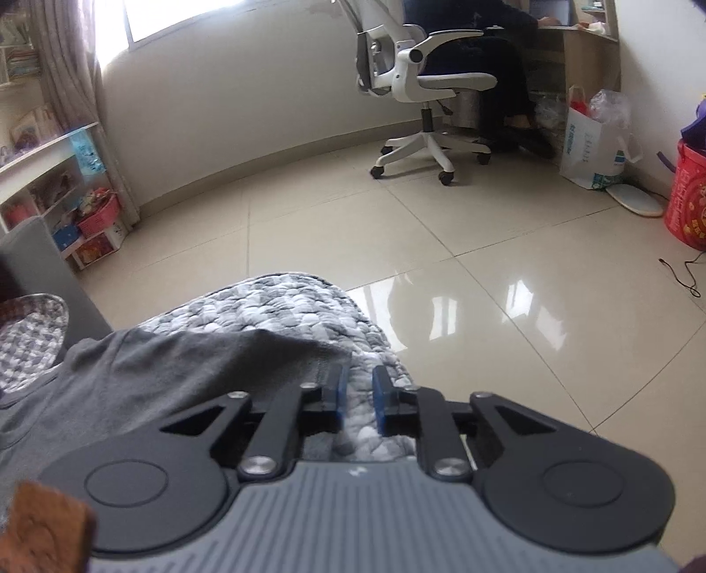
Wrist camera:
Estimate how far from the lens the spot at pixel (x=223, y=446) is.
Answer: 6.7 centimetres.
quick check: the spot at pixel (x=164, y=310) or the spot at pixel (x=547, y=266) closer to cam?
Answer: The spot at pixel (x=547, y=266).
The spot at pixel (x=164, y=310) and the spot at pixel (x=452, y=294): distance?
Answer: 88.8 centimetres.
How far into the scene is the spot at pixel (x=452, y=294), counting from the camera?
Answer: 76.2 centimetres.
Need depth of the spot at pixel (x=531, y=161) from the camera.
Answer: 132.7 centimetres.
